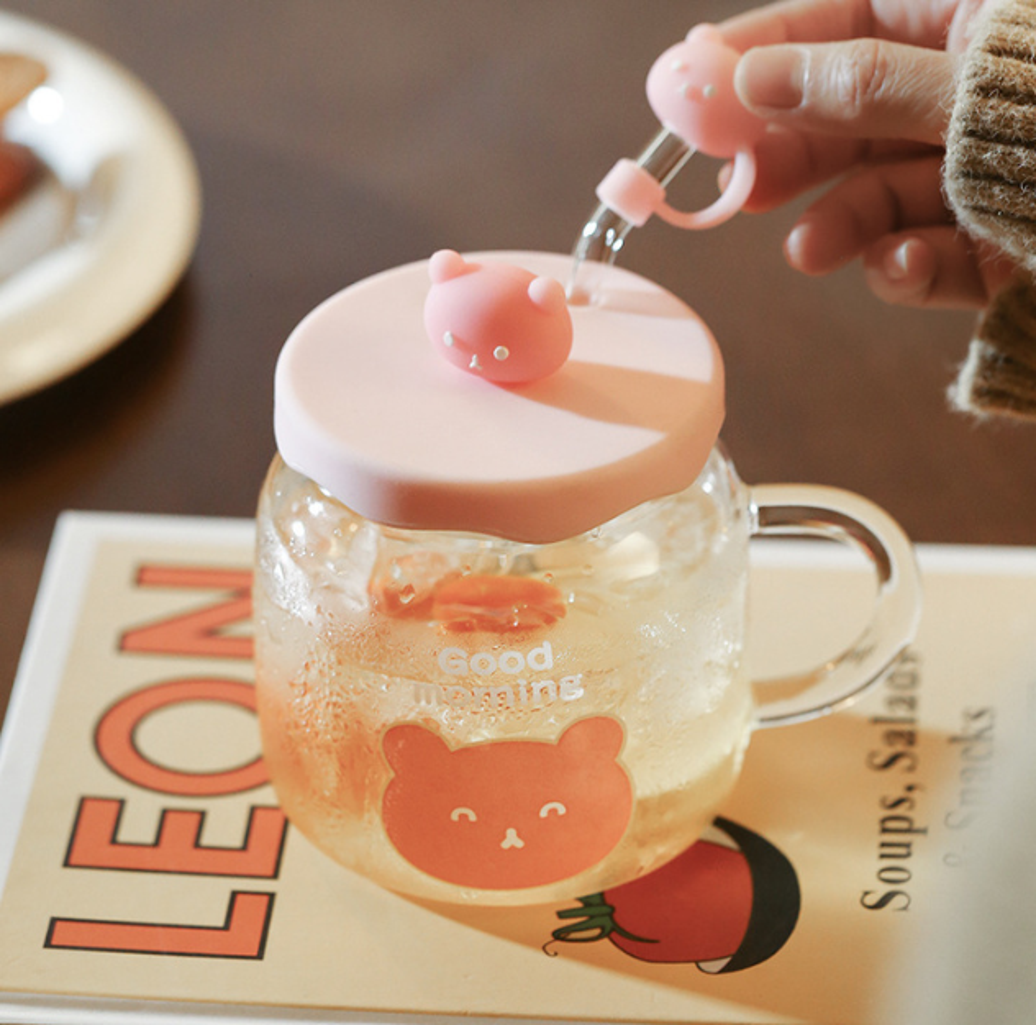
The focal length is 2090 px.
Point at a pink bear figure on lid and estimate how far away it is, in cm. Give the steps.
Pixel: (497, 318)
Edge pixels: (431, 287), (567, 355)
Apparent span = √((567 - 431)² + (355 - 287)²) = 152 px
Actual span ≈ 2.7 cm
Depth = focal length × actual span / apparent span = 2090 × 2.7 / 152 = 37.1 cm
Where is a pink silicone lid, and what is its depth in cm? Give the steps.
Pixel: (497, 430)
Edge pixels: (274, 414), (720, 407)
Apparent span = √((720 - 274)² + (414 - 407)²) = 446 px
Actual span ≈ 8.0 cm
Depth = focal length × actual span / apparent span = 2090 × 8.0 / 446 = 37.5 cm
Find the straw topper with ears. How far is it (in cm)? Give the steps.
Pixel: (699, 125)
Edge pixels: (664, 218), (722, 36)
Apparent span = √((722 - 664)² + (218 - 36)²) = 191 px
Actual span ≈ 3.7 cm
Depth = focal length × actual span / apparent span = 2090 × 3.7 / 191 = 40.5 cm
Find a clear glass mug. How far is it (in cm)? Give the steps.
Pixel: (531, 679)
Edge pixels: (266, 728), (915, 610)
Apparent span = √((915 - 266)² + (728 - 610)²) = 660 px
Actual span ≈ 12.9 cm
Depth = focal length × actual span / apparent span = 2090 × 12.9 / 660 = 40.9 cm
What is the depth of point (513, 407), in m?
0.378
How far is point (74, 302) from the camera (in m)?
0.540
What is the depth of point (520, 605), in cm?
40.4
